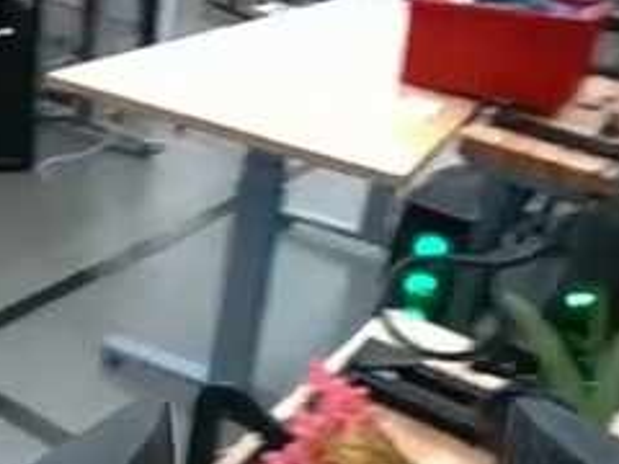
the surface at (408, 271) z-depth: 235 cm.
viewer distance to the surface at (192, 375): 231 cm.
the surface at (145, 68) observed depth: 181 cm.
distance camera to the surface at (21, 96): 329 cm.
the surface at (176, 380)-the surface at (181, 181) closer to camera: The surface at (176, 380).
